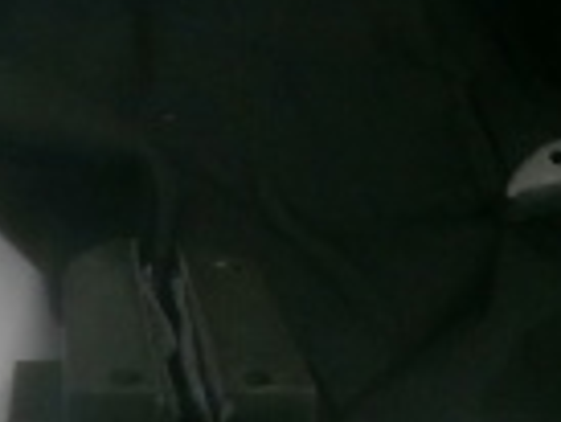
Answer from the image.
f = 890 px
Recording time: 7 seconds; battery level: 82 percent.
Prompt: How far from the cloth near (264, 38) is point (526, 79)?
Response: about 79 mm

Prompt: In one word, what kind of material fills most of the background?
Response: Fabric

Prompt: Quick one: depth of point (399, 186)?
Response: about 193 mm

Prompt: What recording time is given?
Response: The recording time is 7 seconds.

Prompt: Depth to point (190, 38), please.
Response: about 169 mm

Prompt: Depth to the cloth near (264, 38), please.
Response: about 183 mm

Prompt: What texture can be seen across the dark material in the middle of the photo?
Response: Soft creases and folds

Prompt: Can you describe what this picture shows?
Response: A dim, blurry close-up shows a gripper's two jaws at the bottom in front of dark, creased cloth, with a small pale object at the right edge.

